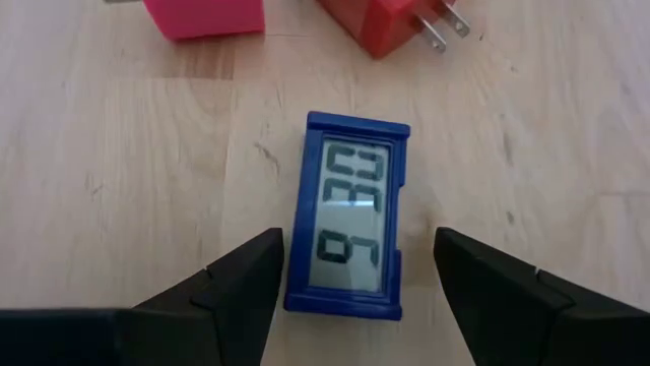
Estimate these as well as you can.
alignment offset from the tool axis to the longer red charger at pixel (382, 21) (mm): right by 9 / up by 69
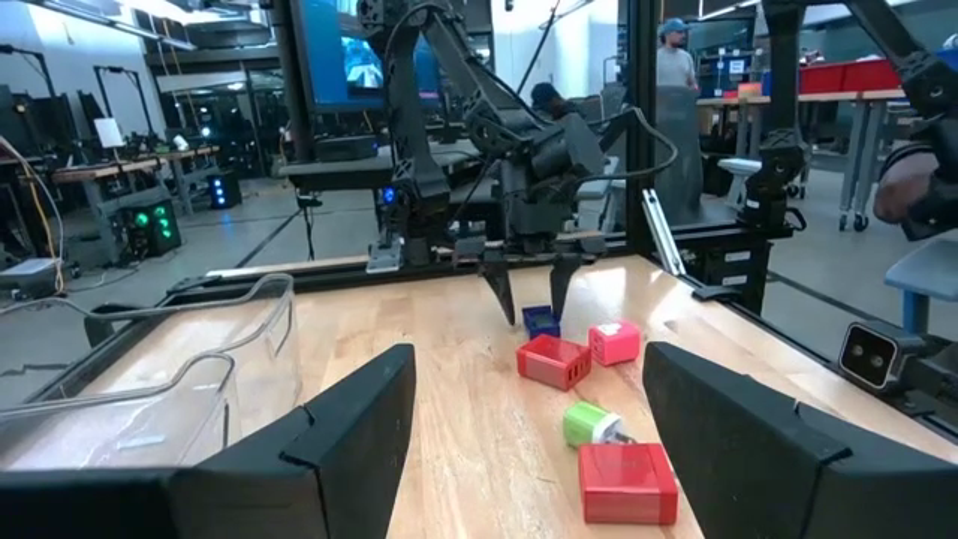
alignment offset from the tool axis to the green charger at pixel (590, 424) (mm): right by 66 / down by 162
